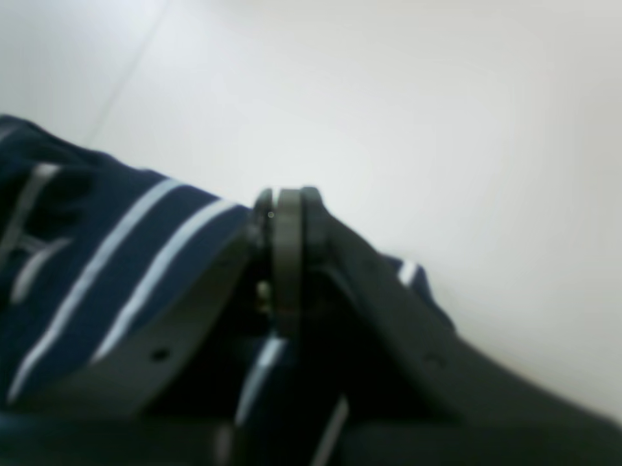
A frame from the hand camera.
**Question:** Is it the surface at 592,206 or the surface at 32,33 that's closer to the camera?
A: the surface at 592,206
B: the surface at 32,33
**Answer:** A

**Question:** Need to know the nearer one: the surface at 101,33 or the surface at 529,195.
A: the surface at 101,33
B: the surface at 529,195
**Answer:** B

**Question:** Estimate the camera's range to the surface at 442,155.
A: 14.7 cm
B: 22.1 cm
C: 33.4 cm
D: 50.5 cm
**Answer:** A

**Question:** What's the depth to the surface at 360,24?
A: 43.9 cm
B: 17.1 cm
C: 27.4 cm
D: 10.7 cm
**Answer:** B

**Question:** So how far away from us is the surface at 564,222 in this picture?
A: 12.8 cm
B: 7.6 cm
**Answer:** A

